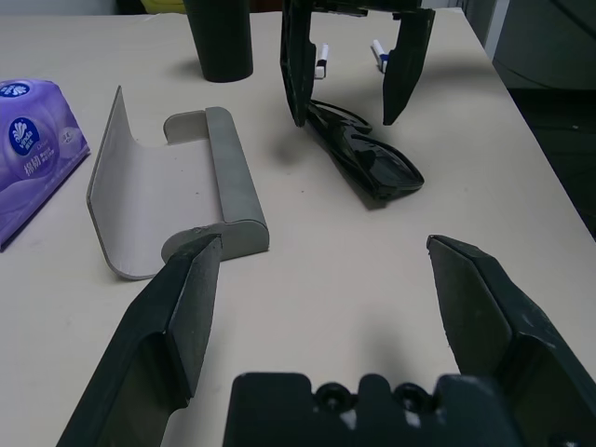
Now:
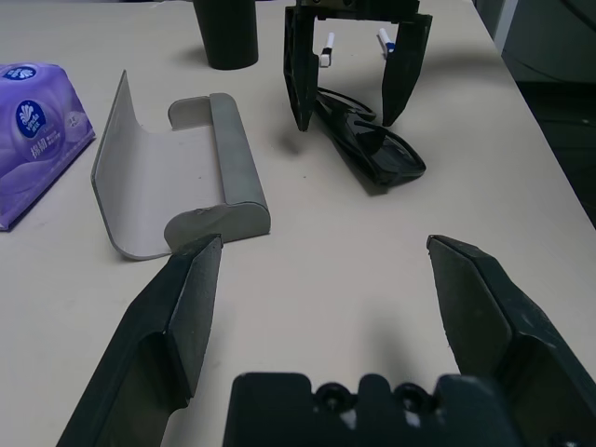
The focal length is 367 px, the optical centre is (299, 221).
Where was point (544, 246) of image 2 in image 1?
[545, 259]
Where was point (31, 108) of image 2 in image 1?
[24, 125]
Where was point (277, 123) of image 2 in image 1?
[273, 134]
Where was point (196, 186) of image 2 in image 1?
[192, 202]
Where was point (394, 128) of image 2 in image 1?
[391, 141]
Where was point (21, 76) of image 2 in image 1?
[15, 93]
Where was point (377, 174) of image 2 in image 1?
[376, 188]
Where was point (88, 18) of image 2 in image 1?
[81, 31]
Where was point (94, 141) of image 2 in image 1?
[89, 156]
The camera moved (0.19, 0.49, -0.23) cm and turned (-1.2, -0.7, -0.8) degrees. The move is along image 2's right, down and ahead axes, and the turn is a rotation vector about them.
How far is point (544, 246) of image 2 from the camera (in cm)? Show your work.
Match in image 1: (545, 259)
Lens distortion: small
Corrected for the turn = (545, 259) rotated by (1.2, 0.7, 0.8) degrees = (551, 255)
Shift in y = 255 - 246 = 9 px, too small to triangulate
Estimated depth: about 19.0 cm
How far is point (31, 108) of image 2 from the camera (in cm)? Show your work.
Match in image 1: (24, 125)
Lens distortion: small
Corrected for the turn = (24, 125) rotated by (1.2, 0.7, 0.8) degrees = (31, 114)
Shift in y = 114 - 108 = 6 px, too small to triangulate
Estimated depth: about 24.2 cm
